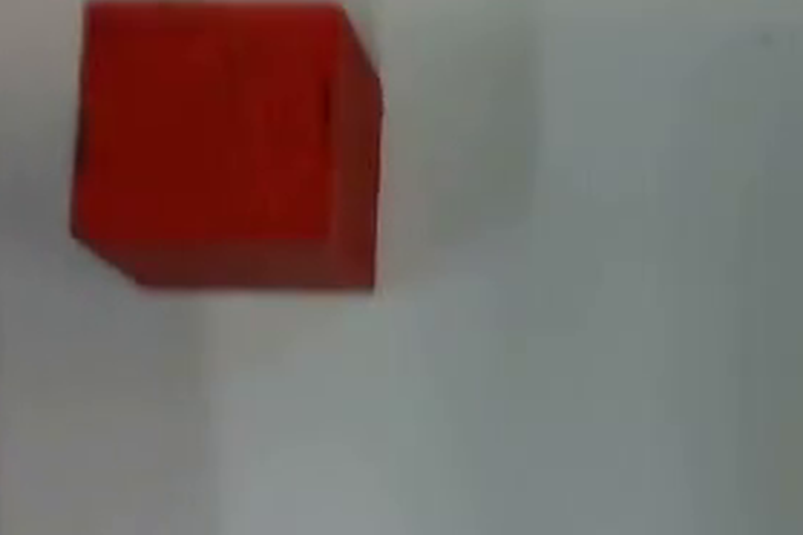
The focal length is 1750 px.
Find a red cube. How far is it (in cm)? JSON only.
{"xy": [234, 113], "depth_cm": 32.7}
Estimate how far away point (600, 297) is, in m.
0.37
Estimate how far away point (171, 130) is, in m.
0.33
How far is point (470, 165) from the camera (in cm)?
37.9
